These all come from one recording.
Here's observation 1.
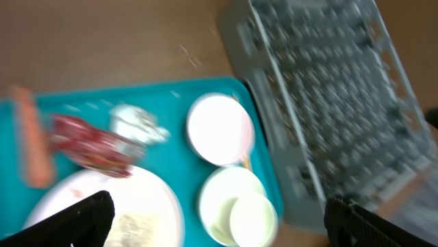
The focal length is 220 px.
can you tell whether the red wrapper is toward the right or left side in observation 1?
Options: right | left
left

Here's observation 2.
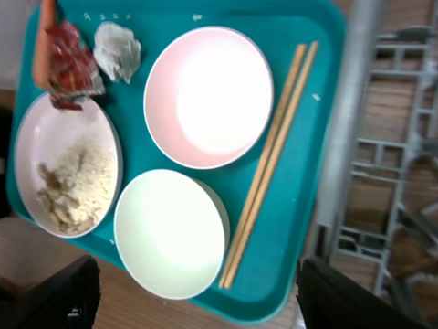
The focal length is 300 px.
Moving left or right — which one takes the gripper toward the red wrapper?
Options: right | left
left

